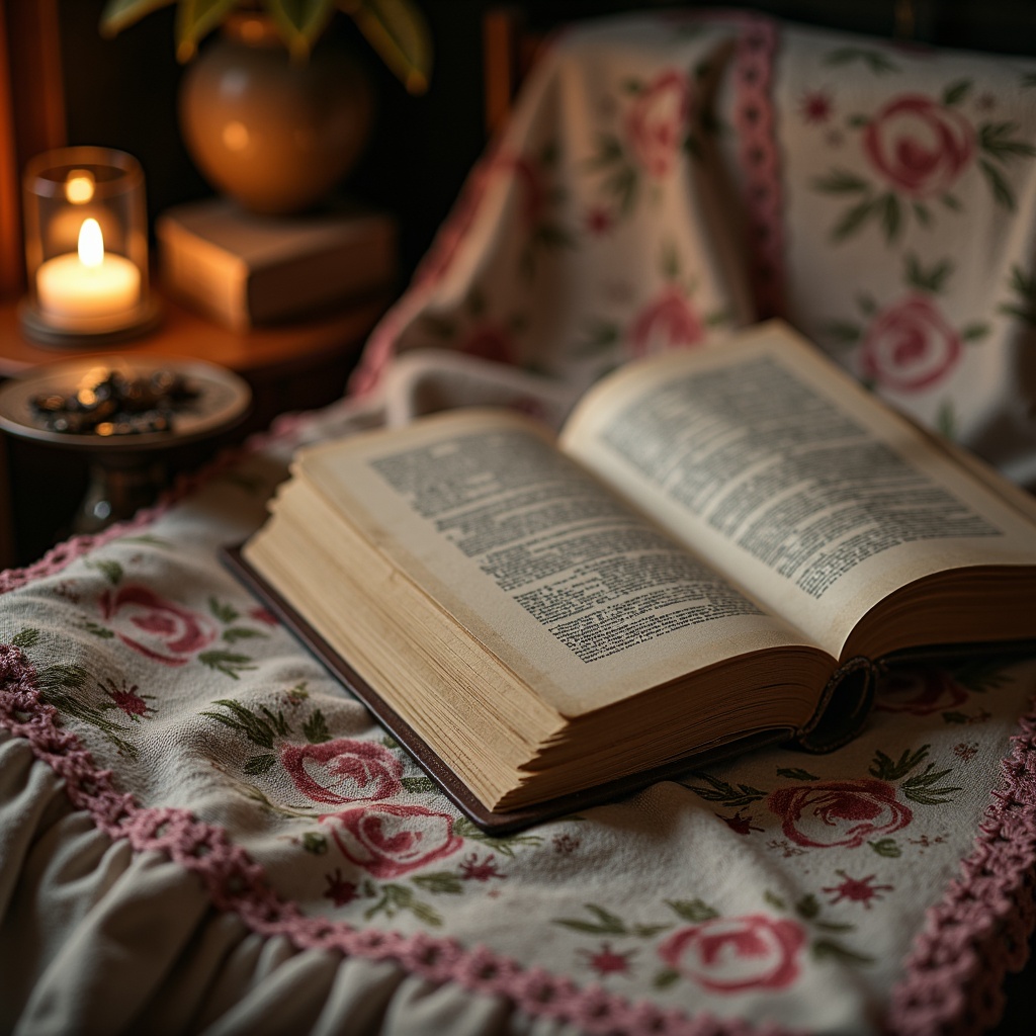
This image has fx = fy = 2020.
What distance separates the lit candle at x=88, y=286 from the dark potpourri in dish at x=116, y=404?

0.6 feet

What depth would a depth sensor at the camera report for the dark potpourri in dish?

3.6 feet

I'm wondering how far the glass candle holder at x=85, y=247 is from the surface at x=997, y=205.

1.8 feet

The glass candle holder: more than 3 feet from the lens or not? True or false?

true

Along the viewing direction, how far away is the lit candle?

4.2 feet

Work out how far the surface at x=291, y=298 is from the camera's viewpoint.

4.4 feet

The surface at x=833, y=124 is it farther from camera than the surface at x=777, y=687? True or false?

true

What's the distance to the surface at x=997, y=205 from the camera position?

3.8 feet

